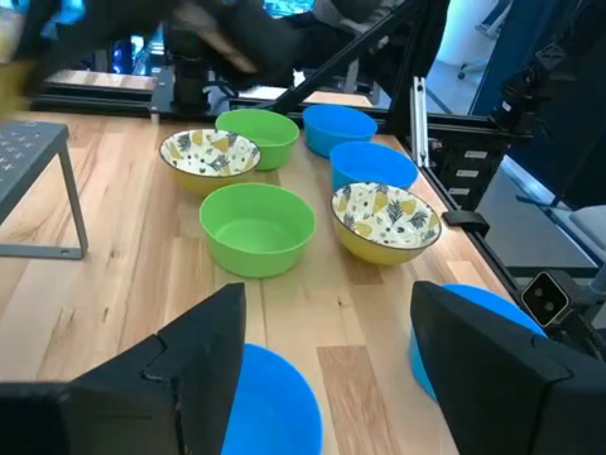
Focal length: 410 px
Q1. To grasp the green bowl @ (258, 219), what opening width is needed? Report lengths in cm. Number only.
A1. 11.6

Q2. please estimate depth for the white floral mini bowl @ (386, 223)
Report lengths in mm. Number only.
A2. 499

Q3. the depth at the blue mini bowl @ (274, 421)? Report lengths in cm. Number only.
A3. 30.7

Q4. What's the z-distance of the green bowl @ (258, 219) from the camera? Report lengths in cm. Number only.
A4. 48.0

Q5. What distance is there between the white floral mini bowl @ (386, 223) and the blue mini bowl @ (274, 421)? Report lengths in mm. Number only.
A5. 276

